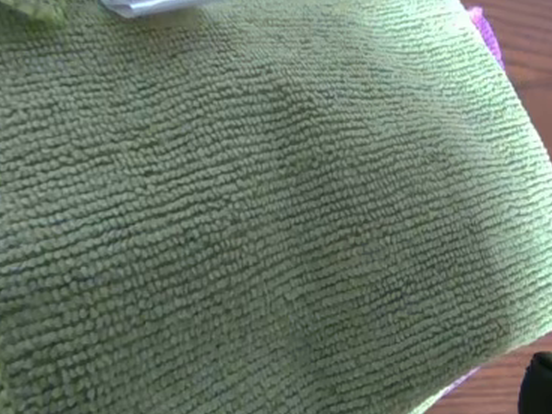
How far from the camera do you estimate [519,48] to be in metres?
0.295

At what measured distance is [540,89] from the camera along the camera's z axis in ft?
0.972

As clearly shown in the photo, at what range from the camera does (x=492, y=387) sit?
10.57 inches

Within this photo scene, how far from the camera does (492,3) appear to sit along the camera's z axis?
29.3 cm

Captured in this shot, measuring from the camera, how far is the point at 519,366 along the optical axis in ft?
0.902

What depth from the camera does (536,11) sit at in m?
0.301
